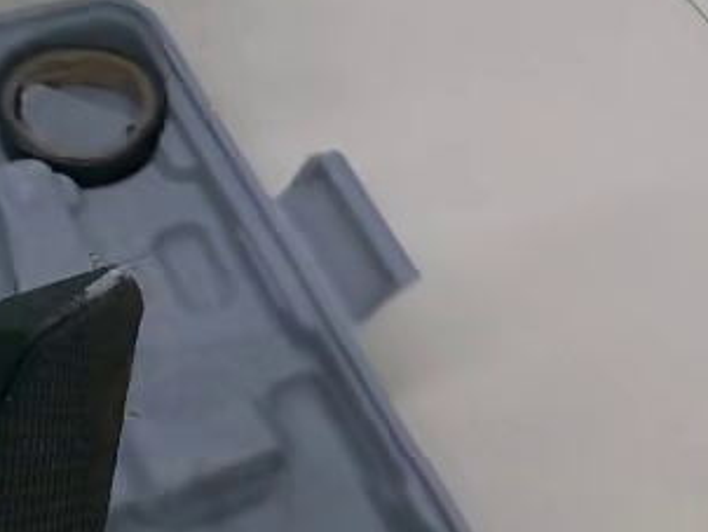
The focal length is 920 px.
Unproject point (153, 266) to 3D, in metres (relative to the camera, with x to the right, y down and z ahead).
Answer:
(-0.048, 0.000, 0.224)

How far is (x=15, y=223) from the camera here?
217 millimetres

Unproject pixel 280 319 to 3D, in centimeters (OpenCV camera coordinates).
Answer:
(-1.8, 1.3, 22.1)

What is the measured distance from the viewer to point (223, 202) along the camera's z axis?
0.232 meters

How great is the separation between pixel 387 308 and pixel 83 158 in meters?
0.086

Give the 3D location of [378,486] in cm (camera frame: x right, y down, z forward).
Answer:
(0.6, 4.9, 20.7)

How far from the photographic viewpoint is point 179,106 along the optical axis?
0.243m

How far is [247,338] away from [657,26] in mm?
206

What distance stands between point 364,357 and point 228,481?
41 mm

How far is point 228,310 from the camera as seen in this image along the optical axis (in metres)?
0.222

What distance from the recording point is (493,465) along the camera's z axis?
0.736 feet

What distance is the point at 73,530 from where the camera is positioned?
8.2cm

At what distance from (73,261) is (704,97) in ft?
0.725

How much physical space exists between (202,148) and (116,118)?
0.026 metres

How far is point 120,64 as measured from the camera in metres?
0.249

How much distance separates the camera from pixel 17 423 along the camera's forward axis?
7.1cm

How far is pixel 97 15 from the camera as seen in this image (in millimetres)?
249
